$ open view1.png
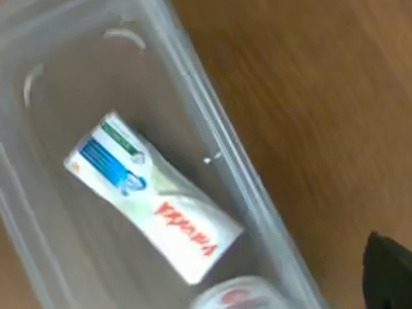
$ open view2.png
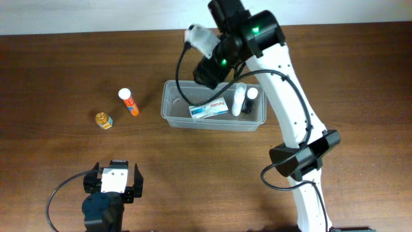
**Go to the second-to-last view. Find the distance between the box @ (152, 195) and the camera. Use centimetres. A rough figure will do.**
About 30 centimeters.

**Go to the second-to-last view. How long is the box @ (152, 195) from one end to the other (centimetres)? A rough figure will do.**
About 12 centimeters.

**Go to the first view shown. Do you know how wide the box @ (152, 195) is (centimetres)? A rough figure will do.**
About 5 centimeters.

